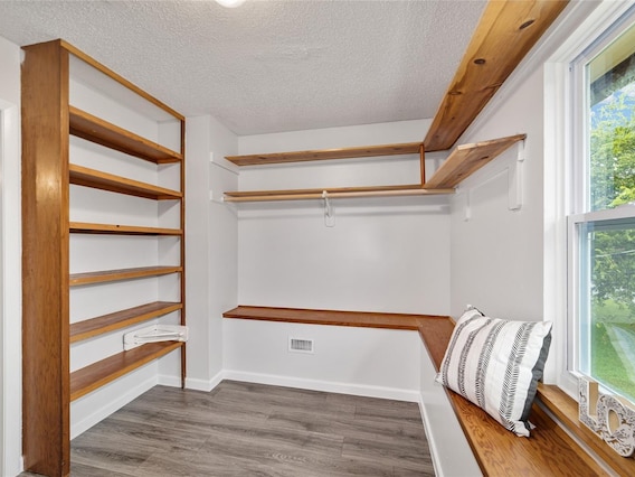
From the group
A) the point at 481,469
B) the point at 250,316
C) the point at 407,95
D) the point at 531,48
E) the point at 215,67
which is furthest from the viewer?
the point at 250,316

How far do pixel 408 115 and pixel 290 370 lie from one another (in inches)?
101

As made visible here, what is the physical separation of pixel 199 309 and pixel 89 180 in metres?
1.30

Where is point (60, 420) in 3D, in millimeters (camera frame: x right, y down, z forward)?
(-1425, 1008, 1578)

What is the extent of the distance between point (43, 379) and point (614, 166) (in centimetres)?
281

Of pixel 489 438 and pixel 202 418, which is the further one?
pixel 202 418

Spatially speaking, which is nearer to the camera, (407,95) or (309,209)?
(407,95)

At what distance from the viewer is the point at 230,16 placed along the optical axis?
1423mm

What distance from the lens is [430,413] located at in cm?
186

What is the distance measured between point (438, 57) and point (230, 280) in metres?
2.52

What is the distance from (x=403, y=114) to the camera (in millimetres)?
2553

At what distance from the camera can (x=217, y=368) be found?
8.74 ft

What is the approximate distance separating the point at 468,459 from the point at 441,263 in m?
1.74

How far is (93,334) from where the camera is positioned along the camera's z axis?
1.78m

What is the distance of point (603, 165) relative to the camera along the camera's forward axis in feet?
3.22

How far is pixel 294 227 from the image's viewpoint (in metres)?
2.92

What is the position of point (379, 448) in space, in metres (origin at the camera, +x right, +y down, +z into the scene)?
(0.40, 1.36, 1.84)

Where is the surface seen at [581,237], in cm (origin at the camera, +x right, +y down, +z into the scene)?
(98, 0, 106)

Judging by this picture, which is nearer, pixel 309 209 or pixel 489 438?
pixel 489 438

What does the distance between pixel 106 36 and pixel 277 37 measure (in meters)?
0.95

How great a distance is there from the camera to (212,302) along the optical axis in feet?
8.50

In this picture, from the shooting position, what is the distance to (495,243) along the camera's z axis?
159 centimetres

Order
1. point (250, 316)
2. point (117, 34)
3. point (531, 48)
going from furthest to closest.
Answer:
point (250, 316) > point (117, 34) > point (531, 48)
